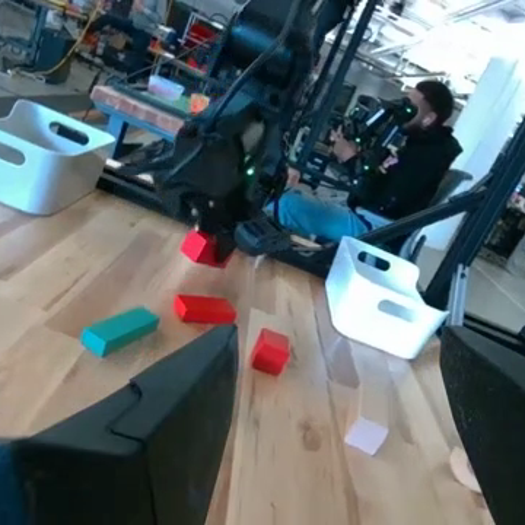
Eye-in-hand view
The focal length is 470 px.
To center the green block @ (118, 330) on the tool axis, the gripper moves 16.7 cm to the left and 12.9 cm down.
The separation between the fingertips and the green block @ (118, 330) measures 33.2 cm.
